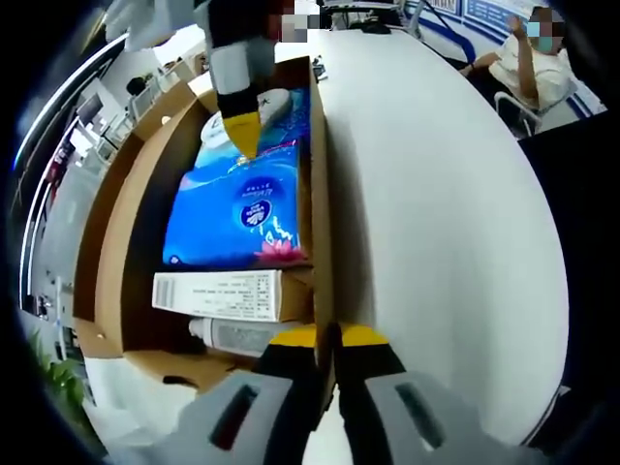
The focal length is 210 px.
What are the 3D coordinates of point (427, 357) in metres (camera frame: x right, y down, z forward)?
(0.084, 0.097, 0.127)

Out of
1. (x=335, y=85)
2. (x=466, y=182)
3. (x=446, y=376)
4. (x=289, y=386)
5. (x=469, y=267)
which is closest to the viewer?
(x=289, y=386)

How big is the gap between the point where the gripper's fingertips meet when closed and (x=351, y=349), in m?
0.044

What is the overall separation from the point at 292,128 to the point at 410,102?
0.668 ft

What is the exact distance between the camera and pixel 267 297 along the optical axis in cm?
9.9

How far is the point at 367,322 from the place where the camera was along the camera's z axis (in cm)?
14.7

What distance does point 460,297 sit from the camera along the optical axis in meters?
0.139

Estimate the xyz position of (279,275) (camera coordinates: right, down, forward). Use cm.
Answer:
(-2.3, 2.1, 10.3)

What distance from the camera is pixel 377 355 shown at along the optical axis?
0.253 feet

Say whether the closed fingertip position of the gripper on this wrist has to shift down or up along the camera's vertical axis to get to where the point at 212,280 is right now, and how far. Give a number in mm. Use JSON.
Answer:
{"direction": "up", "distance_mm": 23}

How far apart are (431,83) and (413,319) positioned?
14.96 inches

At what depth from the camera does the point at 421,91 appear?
0.246 metres

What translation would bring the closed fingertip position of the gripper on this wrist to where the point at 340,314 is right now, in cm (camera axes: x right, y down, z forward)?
(1.6, 1.1, 2.8)

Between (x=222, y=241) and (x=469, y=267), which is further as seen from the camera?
(x=469, y=267)

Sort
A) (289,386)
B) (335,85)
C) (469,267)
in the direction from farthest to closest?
(335,85) > (469,267) > (289,386)

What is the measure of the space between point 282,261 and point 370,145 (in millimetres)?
166

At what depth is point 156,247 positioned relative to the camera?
0.137 metres

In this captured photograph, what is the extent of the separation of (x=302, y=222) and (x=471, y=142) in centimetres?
24.4

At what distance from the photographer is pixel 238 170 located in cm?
14.3

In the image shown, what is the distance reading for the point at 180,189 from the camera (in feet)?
0.500

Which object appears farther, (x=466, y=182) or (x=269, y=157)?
(x=466, y=182)

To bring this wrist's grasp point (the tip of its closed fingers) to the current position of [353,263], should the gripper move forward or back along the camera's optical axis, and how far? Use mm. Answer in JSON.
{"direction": "forward", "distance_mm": 43}

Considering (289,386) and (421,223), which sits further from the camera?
(421,223)

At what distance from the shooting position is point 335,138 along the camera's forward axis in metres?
0.224

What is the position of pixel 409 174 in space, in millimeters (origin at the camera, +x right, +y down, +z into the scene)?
(88, -62, 190)

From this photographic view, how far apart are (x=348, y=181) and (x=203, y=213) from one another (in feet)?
0.444

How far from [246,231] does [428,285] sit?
5.67 inches
